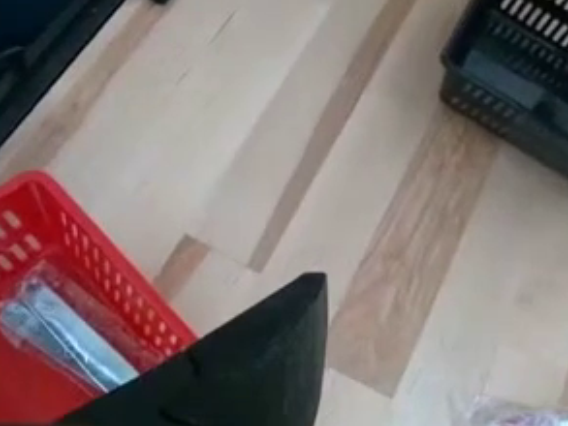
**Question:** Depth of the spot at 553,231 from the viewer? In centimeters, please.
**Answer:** Maybe 35.8 centimeters.

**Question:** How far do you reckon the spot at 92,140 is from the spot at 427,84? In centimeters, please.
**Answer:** They're about 19.1 centimeters apart.

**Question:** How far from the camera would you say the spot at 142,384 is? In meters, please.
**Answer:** I'd estimate 0.072 meters.

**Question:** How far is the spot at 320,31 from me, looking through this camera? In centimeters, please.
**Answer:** 38.0 centimeters, roughly.

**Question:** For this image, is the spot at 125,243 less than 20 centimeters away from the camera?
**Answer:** no

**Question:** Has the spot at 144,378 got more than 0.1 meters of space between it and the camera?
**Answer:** no

